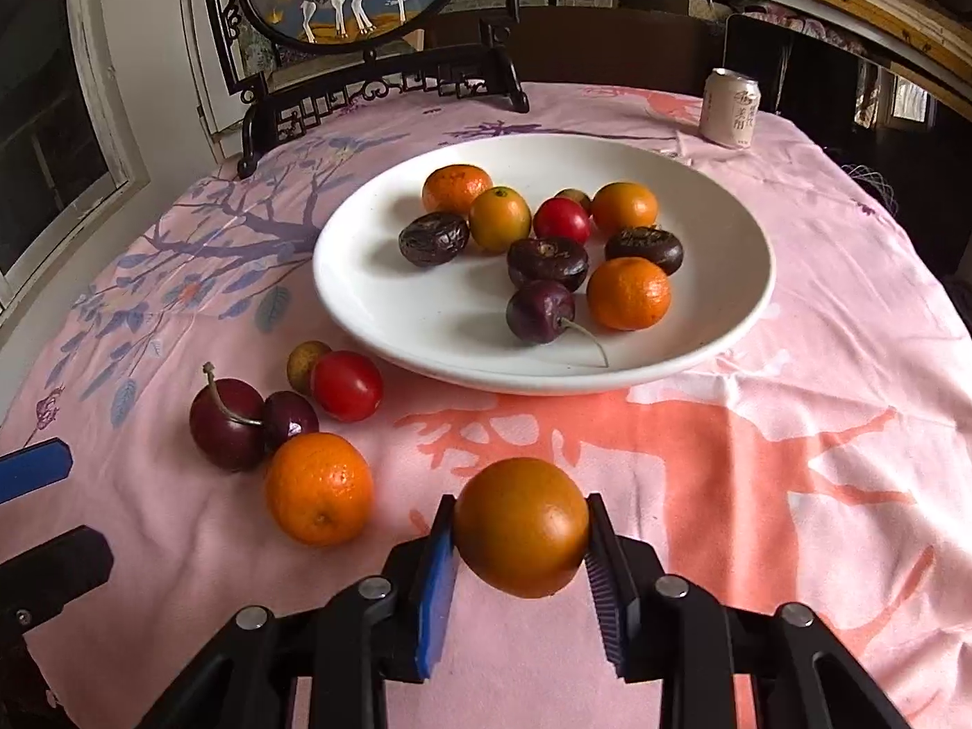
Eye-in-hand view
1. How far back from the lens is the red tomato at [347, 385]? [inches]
Approx. 6.4 inches.
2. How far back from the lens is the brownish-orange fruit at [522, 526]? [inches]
Approx. 3.9 inches.
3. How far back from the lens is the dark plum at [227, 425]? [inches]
Approx. 5.7 inches.
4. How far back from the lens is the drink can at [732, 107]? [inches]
Approx. 13.5 inches.
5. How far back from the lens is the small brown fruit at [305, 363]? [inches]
Approx. 6.8 inches.
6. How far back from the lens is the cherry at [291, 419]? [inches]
Approx. 6.0 inches.
